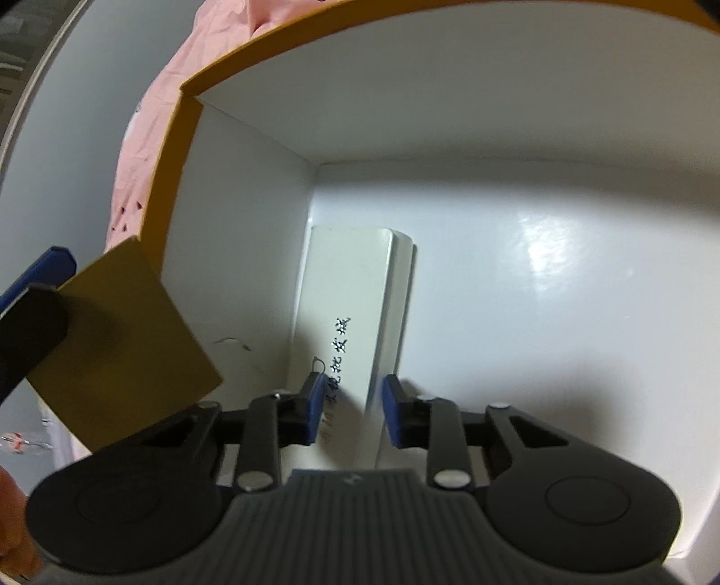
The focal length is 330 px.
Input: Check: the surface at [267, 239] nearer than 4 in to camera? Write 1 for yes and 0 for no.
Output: 0
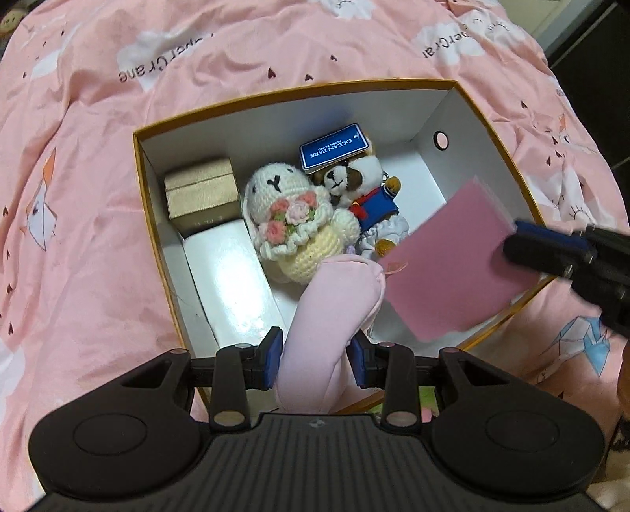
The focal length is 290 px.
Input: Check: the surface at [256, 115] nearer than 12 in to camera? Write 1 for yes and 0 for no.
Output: 1
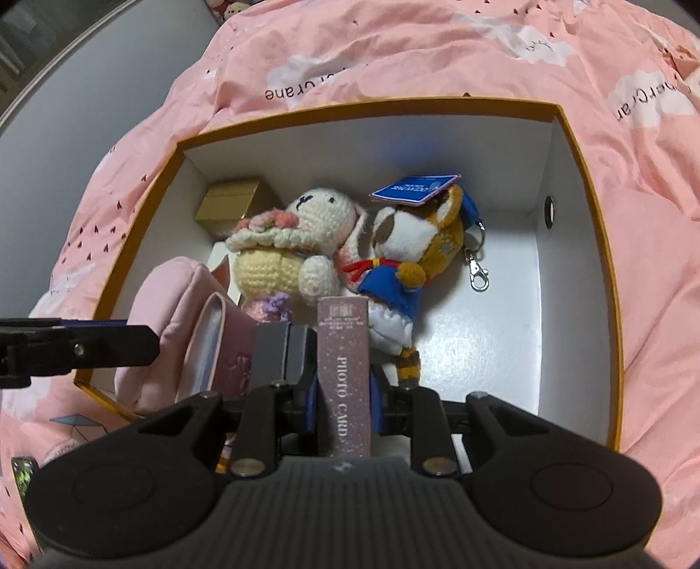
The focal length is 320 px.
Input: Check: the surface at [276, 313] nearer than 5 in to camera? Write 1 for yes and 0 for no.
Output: 0
